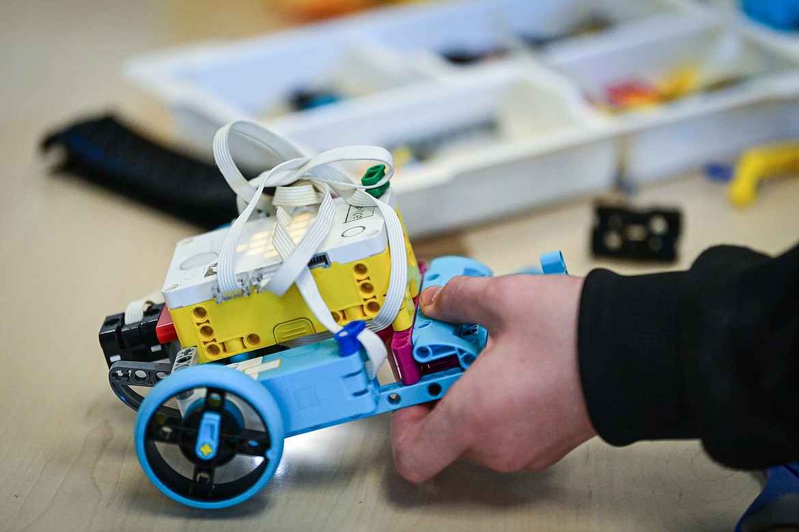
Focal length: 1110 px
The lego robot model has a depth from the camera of 0.45 m.
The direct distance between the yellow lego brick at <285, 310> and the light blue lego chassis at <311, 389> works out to 0.03 m.
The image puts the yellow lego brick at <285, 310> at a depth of 0.45 m.
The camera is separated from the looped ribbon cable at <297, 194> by 0.46 m.
